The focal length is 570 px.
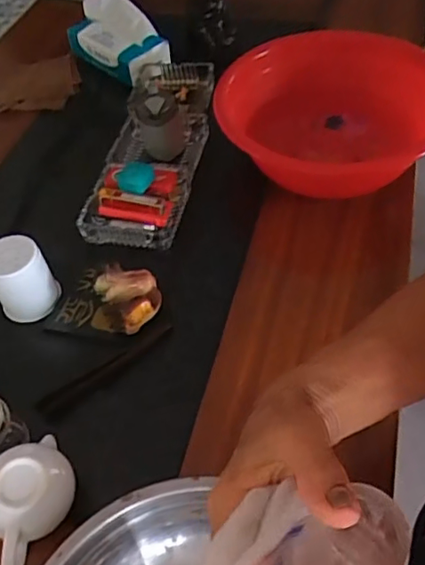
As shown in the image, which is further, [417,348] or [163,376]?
[163,376]

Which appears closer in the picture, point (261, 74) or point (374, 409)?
point (374, 409)

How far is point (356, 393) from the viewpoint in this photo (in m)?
0.340

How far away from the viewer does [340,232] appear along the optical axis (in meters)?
0.703

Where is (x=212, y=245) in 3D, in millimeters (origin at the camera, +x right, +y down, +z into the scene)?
(1, -45, 700)

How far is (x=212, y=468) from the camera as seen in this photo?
53.1 centimetres

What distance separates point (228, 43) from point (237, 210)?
39.6cm

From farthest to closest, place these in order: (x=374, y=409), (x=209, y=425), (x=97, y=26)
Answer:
(x=97, y=26), (x=209, y=425), (x=374, y=409)

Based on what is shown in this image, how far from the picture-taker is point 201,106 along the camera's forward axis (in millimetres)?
840

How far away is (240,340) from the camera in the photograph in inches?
24.00

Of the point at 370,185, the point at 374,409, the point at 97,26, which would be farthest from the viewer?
the point at 97,26

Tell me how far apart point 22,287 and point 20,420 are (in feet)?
0.481

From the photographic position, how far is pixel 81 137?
34.95 inches

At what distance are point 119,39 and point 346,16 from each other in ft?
1.456

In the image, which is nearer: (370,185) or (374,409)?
(374,409)

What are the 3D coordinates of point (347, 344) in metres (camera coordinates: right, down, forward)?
(0.084, 0.038, 0.354)

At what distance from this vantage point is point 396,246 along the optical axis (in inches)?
26.59

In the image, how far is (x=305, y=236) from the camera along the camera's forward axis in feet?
2.298

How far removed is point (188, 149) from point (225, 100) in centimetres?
8.9

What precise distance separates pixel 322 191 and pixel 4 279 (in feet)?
1.278

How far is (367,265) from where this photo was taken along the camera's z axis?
2.199 ft

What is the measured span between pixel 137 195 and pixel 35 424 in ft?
0.954

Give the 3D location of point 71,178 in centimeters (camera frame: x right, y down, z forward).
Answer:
(-20.8, -15.5, 84.4)
